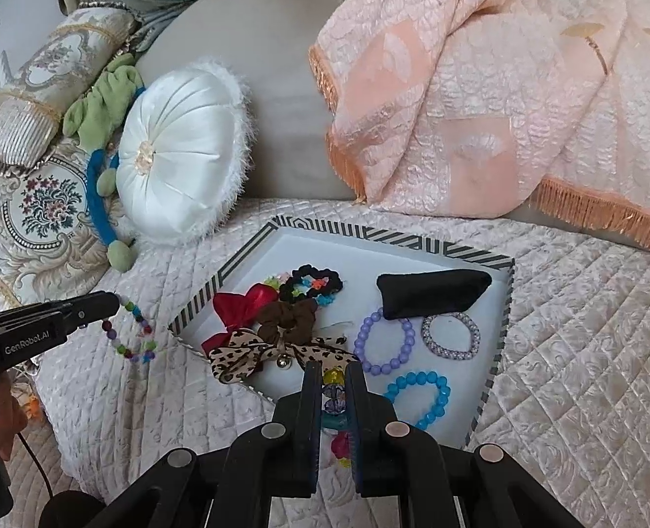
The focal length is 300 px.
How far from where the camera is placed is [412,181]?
0.425 m

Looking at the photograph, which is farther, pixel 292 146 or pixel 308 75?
pixel 292 146

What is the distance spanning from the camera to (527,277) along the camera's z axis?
11.63 inches

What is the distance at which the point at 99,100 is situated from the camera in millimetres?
571

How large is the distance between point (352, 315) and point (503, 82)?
34.7 cm

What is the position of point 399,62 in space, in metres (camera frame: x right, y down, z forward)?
(0.096, -0.269, 0.329)

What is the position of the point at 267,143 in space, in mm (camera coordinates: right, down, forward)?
(-109, -234, 546)

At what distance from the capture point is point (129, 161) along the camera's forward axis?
0.535 meters

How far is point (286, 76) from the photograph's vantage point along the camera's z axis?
0.454 metres

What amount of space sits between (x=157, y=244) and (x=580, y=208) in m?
0.760

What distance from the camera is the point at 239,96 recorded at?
0.469m

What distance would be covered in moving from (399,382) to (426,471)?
19.4 centimetres

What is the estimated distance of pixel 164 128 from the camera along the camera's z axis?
1.527 feet

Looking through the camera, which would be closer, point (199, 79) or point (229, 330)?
point (229, 330)

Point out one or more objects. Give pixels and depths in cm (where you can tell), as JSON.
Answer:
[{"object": "leopard bow", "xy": [244, 356], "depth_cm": 26.1}, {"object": "rainbow bead bracelet", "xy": [334, 390]}, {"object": "multicoloured bead bracelet", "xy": [131, 334]}, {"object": "black pouch", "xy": [432, 292], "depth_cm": 26.9}]

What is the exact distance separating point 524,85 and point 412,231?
0.848 ft

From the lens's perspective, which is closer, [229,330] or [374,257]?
[229,330]

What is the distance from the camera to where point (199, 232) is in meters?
0.515
